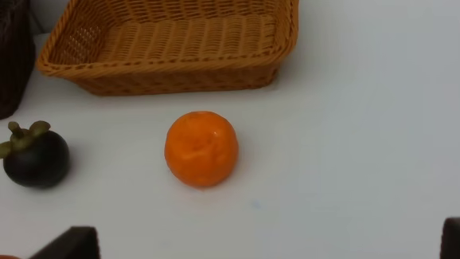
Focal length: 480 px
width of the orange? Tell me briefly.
The estimated width of the orange is 6.9 centimeters.
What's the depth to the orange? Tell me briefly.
Looking through the camera, the orange is about 44.5 centimeters away.
